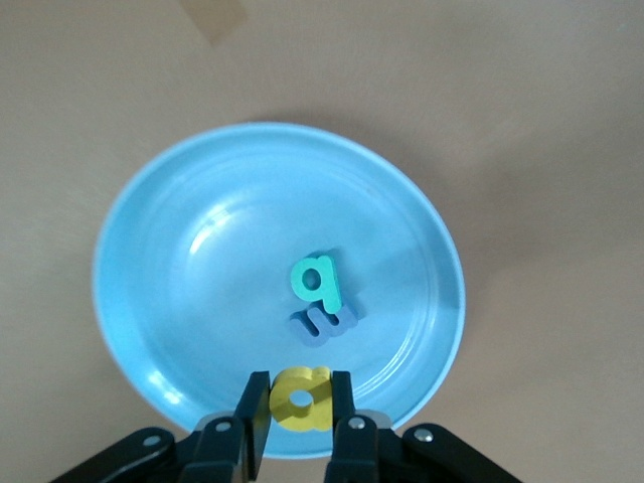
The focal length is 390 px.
Which sits further from the lens, the yellow round-bowled letter seen at (300, 399) or the blue plate seen at (152, 232)?

The blue plate is the farther one.

Let me know the depth of the spot at pixel (130, 398).

26.6 cm, roughly.

What distance separates the spot at pixel (41, 221) from the camera?

It's 22.6 cm away.

Based on this photo, what's the distance between the blue plate seen at (152, 232) and the teal letter seen at (317, 278)?

Somewhere around 9.3 cm.

Estimate, in the real 3D scene, the distance from the yellow round-bowled letter seen at (300, 399) to the spot at pixel (82, 253).

That's roughly 16.9 cm.

The teal letter seen at (317, 278) is how far from the camera?

That's 20.2 cm.

does the camera sit more than 9 cm from the spot at pixel (82, 253)
Return a boolean.

True

is the spot at pixel (599, 297) further away than 50 cm from cam
Return a boolean.

False

